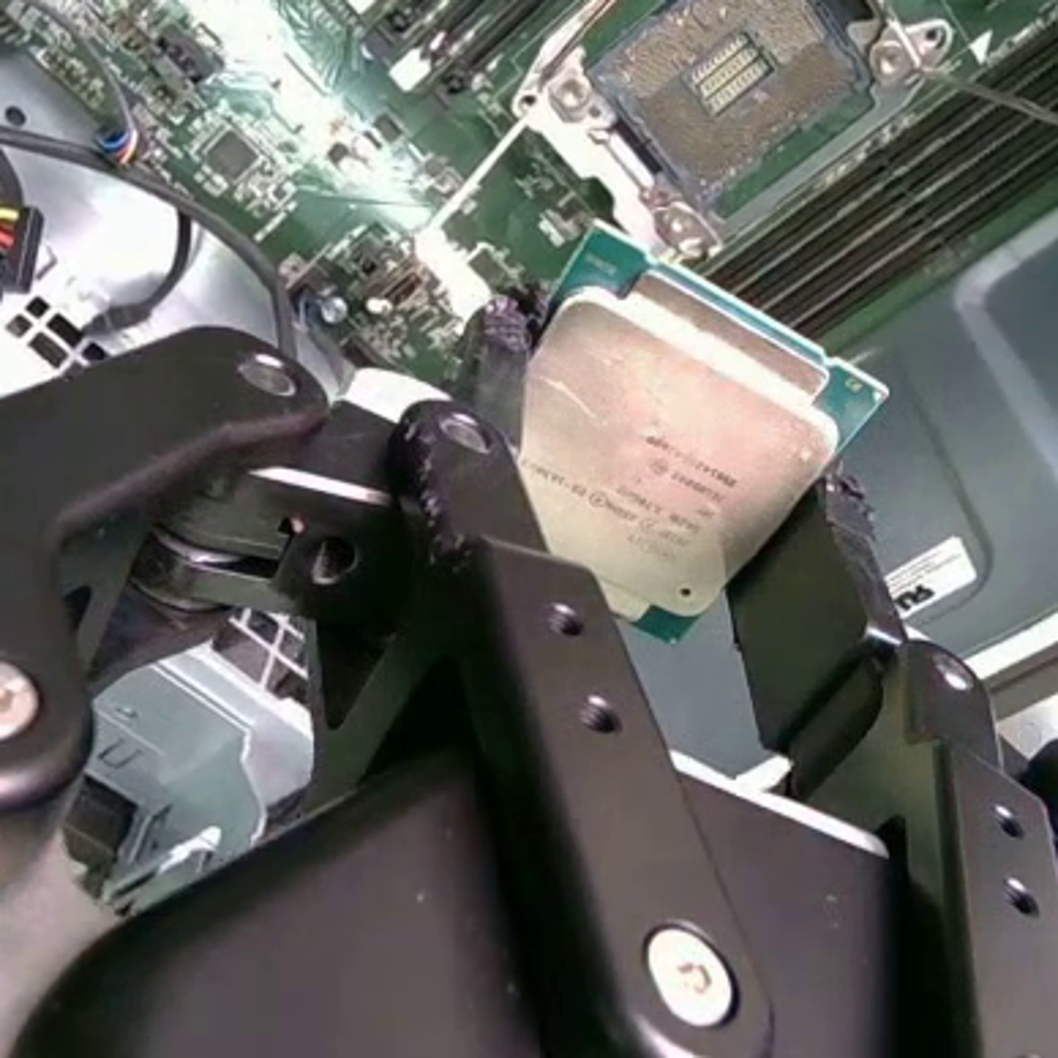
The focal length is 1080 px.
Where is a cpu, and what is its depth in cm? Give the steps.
Pixel: (685, 437)
Opposite edges: (526, 367), (784, 519)
Size in the image = √((784 - 526)² + (519 - 367)²) = 299 px
Physical size ≈ 4.1 cm
Distance = focal length × physical size / size in the image = 1080 × 4.1 / 299 = 14.8 cm
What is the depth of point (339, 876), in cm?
6.6
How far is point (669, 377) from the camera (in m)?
0.142
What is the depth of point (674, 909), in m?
0.066
